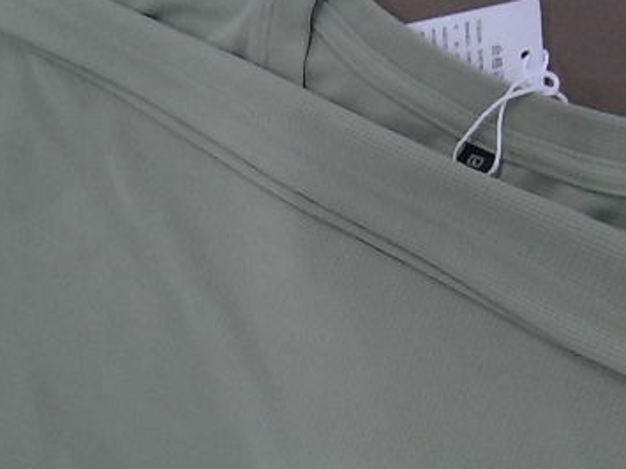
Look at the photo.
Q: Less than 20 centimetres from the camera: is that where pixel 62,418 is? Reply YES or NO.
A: NO
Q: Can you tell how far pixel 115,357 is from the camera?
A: 40.1 centimetres
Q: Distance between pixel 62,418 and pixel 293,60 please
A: 21.7 centimetres
